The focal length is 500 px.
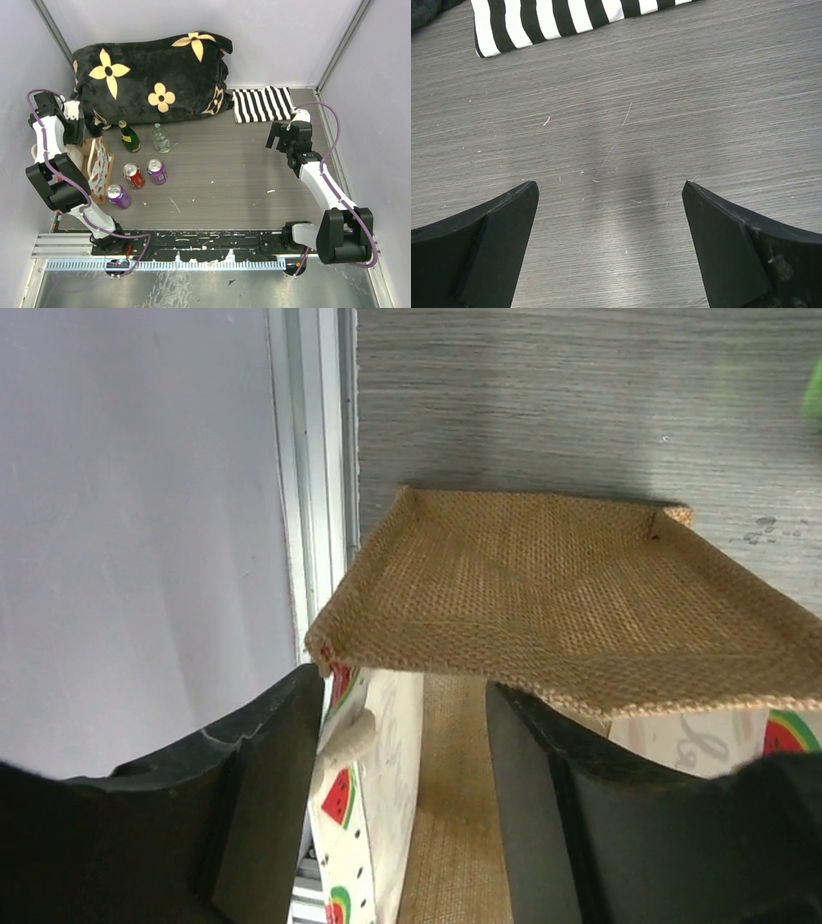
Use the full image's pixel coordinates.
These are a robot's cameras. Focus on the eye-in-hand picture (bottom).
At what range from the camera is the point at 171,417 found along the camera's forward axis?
0.668ft

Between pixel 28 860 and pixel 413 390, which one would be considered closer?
pixel 28 860

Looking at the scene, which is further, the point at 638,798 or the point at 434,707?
the point at 434,707

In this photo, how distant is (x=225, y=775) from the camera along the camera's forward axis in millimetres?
73

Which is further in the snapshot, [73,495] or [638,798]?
[73,495]

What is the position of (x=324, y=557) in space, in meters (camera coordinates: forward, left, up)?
(0.293, 0.051, 0.035)

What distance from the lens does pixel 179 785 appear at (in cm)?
6.1

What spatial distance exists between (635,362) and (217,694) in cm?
25.0

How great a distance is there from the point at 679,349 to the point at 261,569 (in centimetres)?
22.9

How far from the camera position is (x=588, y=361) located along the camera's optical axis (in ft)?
0.71

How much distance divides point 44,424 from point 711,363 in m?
0.25

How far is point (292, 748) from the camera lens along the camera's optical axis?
0.361 ft

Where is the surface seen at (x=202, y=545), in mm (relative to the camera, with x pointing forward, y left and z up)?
(232, 97, 34)

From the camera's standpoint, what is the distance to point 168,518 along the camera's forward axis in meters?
0.21

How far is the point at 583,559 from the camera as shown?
207 millimetres

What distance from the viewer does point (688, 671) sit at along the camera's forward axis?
13.0 cm

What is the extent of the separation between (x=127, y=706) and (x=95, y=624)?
38mm
